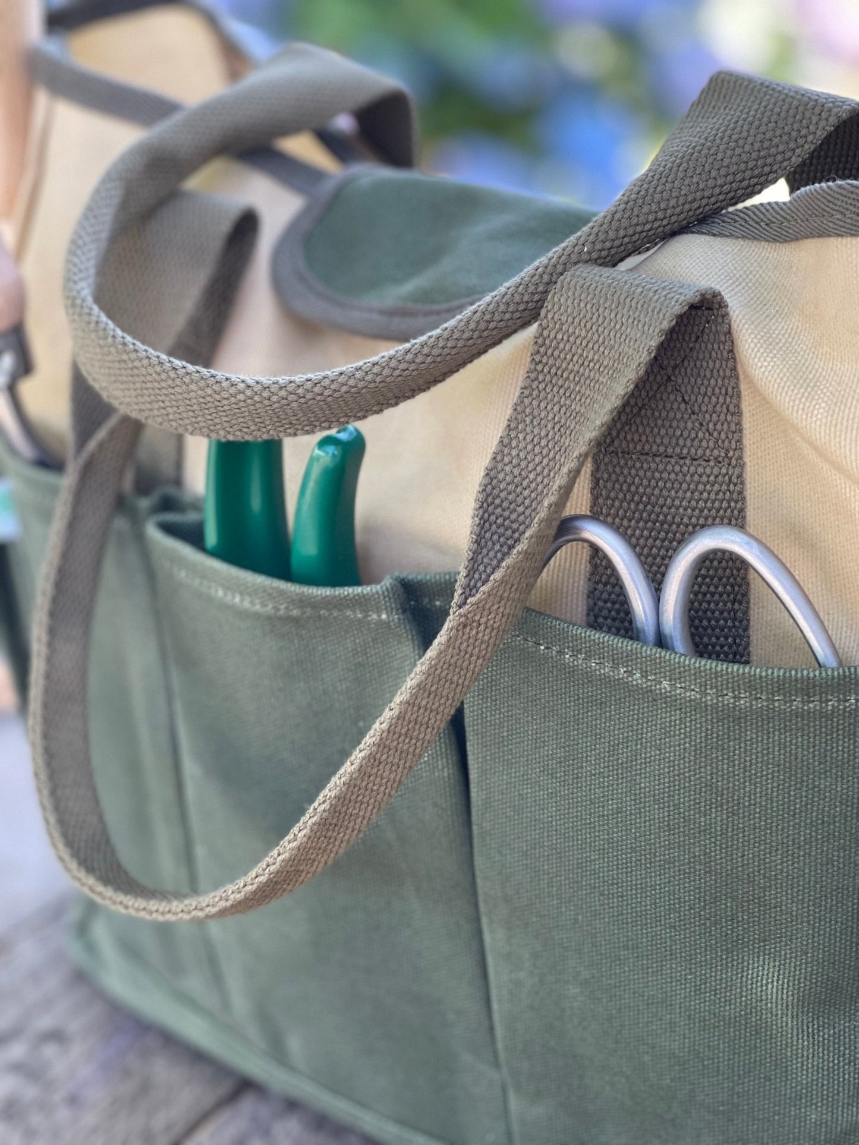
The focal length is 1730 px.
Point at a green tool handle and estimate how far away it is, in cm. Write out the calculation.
Location: (329, 512)
Edge pixels: (320, 584), (343, 426)
Size in the image = sqrt((343 - 320)**2 + (584 - 426)**2) = 160 px
Real size ~ 4.9 cm
Distance from the camera = focal length * real size / size in the image = 1730 * 4.9 / 160 = 53.0 cm
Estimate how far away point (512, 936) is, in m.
0.539
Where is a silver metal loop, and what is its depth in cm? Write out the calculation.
Location: (761, 565)
Edge pixels: (667, 570), (825, 625)
Size in the image = sqrt((825 - 667)**2 + (625 - 570)**2) = 167 px
Real size ~ 4.6 cm
Distance from the camera = focal length * real size / size in the image = 1730 * 4.6 / 167 = 47.7 cm
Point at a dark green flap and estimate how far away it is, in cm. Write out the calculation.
Location: (410, 249)
Edge pixels: (273, 274), (593, 214)
Size in the image = sqrt((593 - 273)**2 + (274 - 214)**2) = 326 px
Real size ~ 11.1 cm
Distance from the camera = focal length * real size / size in the image = 1730 * 11.1 / 326 = 58.9 cm
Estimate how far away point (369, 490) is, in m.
0.556
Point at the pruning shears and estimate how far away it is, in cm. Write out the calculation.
Location: (265, 510)
Edge pixels: (205, 495), (354, 522)
Size in the image = sqrt((354 - 205)**2 + (522 - 495)**2) = 151 px
Real size ~ 4.8 cm
Distance from the camera = focal length * real size / size in the image = 1730 * 4.8 / 151 = 55.0 cm
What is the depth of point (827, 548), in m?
0.481
